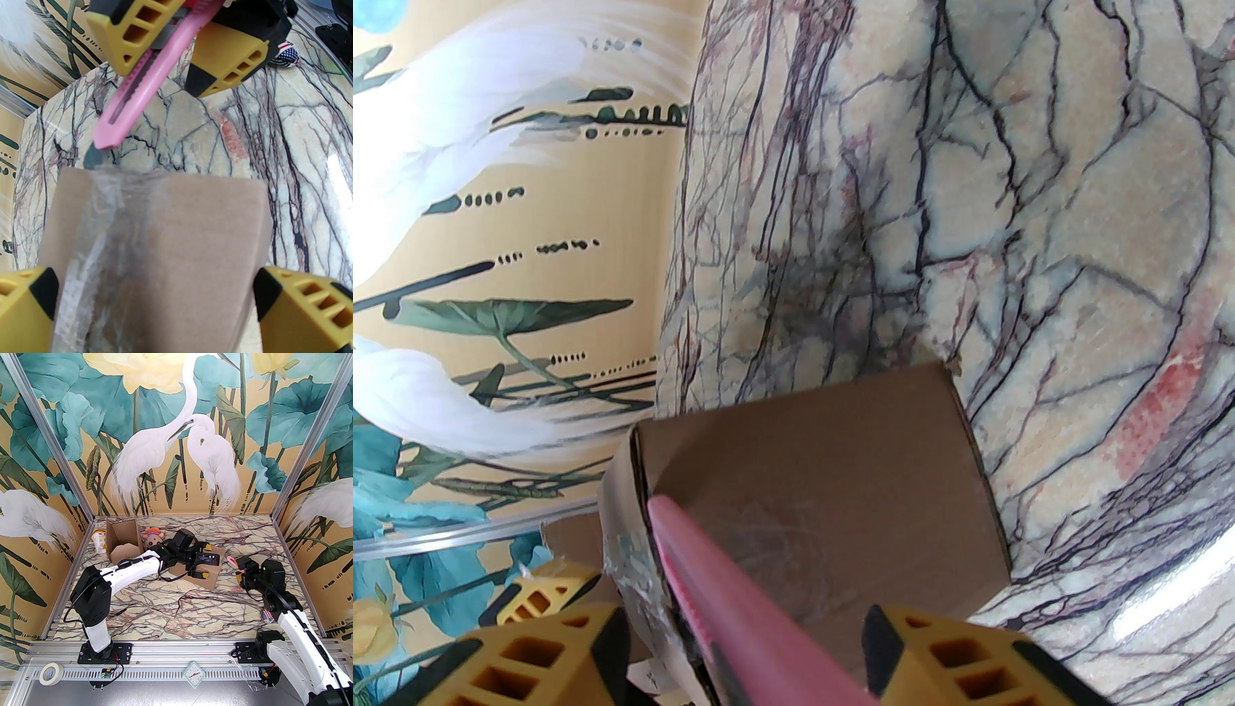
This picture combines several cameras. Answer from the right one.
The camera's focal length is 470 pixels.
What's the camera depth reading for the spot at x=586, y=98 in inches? 16.4 in.
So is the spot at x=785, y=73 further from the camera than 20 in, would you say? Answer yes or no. No.
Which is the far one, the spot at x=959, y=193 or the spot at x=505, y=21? The spot at x=505, y=21.
